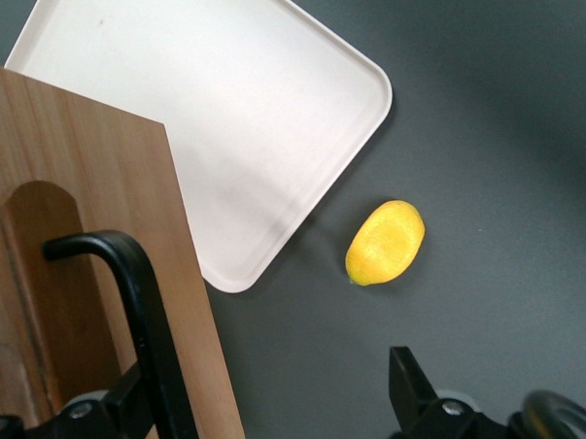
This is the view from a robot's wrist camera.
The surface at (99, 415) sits 9.6 centimetres from the camera.
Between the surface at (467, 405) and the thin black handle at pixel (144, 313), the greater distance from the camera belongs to the thin black handle at pixel (144, 313).
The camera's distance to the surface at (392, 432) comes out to 37.6 centimetres.
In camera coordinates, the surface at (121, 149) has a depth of 18.9 centimetres.
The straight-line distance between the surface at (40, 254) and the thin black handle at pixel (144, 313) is 4.5 centimetres.
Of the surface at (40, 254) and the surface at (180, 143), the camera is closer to the surface at (40, 254).
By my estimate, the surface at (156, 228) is 19.6 centimetres from the camera.
